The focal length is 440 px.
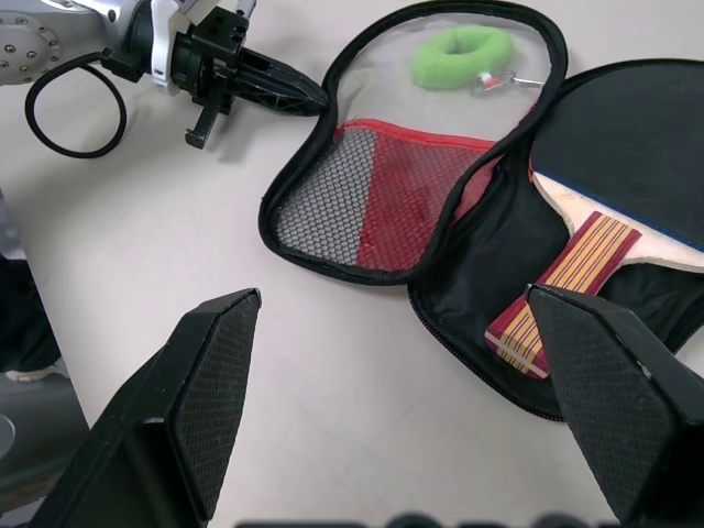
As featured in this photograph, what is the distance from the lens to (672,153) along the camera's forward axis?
0.790 feet

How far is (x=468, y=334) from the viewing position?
21.4 cm

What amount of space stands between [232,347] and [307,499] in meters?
0.14

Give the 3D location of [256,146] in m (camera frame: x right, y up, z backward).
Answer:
(-0.067, 0.088, -0.325)

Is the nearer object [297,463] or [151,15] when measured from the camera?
[297,463]

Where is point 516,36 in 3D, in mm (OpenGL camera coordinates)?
(131, 175, -331)

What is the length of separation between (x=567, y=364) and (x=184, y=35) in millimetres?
313

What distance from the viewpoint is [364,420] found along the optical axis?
8.14 inches

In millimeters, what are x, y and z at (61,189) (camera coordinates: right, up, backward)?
(-220, 57, -331)

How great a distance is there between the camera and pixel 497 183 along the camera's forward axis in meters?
0.25

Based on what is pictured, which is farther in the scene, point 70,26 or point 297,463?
point 70,26

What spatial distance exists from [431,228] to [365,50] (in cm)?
19.2

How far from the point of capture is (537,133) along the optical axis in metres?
0.26

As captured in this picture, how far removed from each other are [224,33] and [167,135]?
0.09 meters

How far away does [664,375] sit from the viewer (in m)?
0.06

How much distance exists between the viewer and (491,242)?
9.27 inches

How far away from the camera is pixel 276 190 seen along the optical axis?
0.929ft

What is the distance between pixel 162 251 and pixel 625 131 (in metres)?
0.30

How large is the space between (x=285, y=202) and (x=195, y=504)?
0.749ft

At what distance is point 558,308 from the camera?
9.2cm

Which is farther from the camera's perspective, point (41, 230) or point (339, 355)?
point (41, 230)
